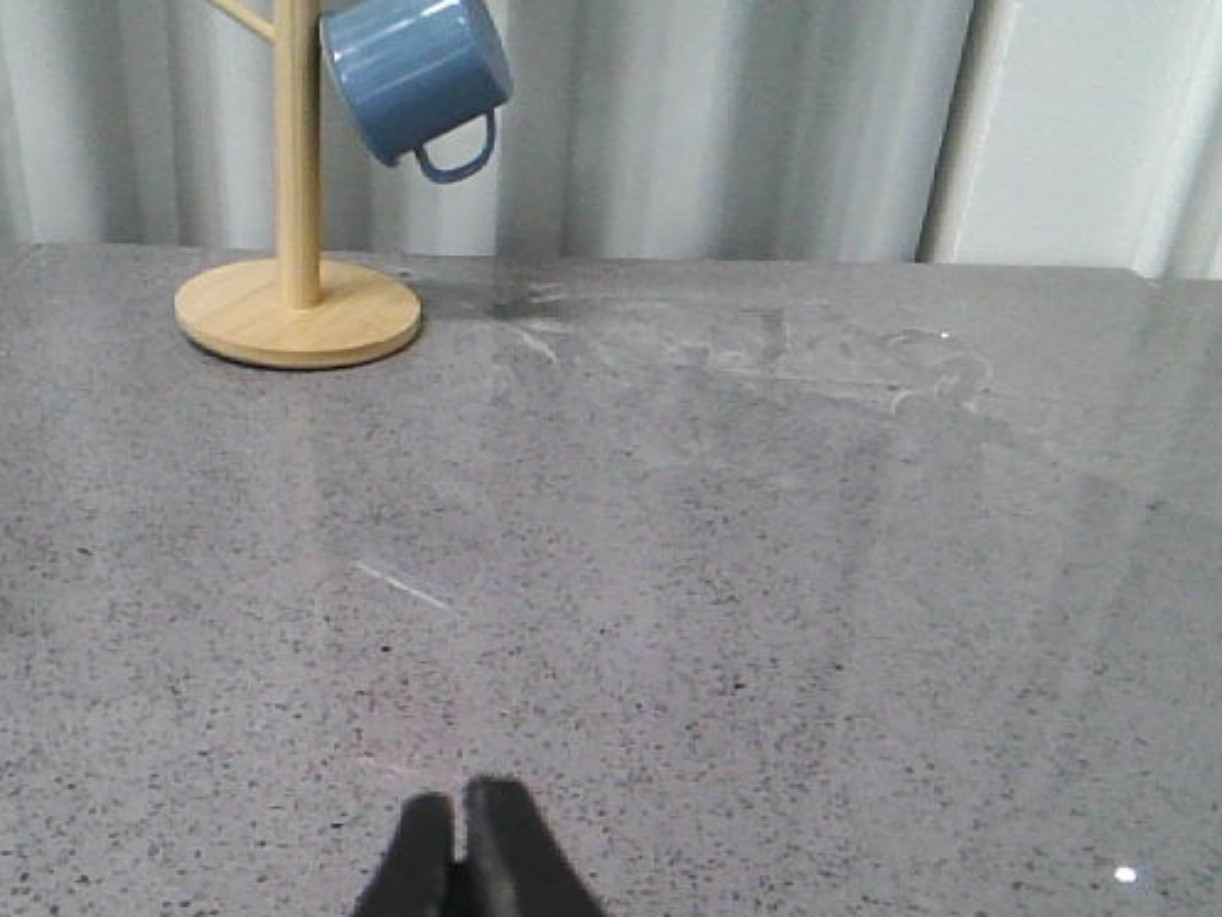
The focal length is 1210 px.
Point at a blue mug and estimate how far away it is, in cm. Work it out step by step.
Location: (416, 57)
Edges: (353, 115), (502, 50)
Apparent span = √((502 − 353)² + (115 − 50)²) = 163 px
Physical span ≈ 7.4 cm
Depth = focal length × physical span / apparent span = 1210 × 7.4 / 163 = 54.9 cm
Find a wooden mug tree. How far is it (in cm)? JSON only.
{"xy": [296, 308], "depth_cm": 62.0}
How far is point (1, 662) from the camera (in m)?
0.382
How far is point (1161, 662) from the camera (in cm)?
40.4
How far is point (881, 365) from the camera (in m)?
0.615
